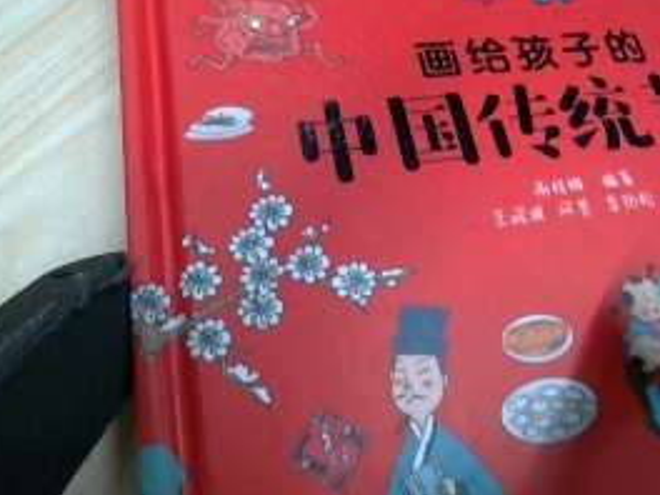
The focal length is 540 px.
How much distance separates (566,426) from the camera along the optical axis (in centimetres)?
8.3

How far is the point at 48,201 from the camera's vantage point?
4.23 inches

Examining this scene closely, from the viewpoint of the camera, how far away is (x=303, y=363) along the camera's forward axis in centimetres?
8.5

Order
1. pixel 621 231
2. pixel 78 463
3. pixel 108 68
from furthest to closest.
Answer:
pixel 108 68 → pixel 621 231 → pixel 78 463

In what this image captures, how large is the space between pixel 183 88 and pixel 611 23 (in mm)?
92

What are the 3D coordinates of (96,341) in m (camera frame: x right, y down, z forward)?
(-0.032, 0.013, 0.076)

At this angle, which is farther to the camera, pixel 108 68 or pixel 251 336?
pixel 108 68

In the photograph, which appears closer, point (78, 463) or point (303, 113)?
point (78, 463)

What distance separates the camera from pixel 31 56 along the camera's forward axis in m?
0.119

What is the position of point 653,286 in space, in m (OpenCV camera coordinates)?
(0.057, 0.007, 0.093)

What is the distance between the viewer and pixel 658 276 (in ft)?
0.306

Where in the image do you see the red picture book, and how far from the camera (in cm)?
(471, 223), 9.5 cm

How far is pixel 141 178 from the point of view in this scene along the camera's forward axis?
9.4 centimetres

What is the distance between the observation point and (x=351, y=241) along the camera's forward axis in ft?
0.303

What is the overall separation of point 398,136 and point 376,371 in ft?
0.143

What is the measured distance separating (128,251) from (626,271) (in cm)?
8.6

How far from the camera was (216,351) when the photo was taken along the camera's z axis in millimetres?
85

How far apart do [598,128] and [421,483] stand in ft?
0.243
